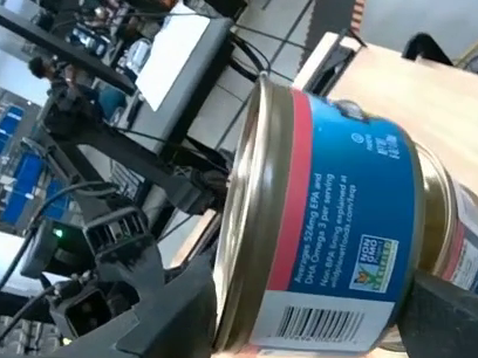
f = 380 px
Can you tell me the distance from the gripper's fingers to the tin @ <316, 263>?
2.2 centimeters from the fingertips.
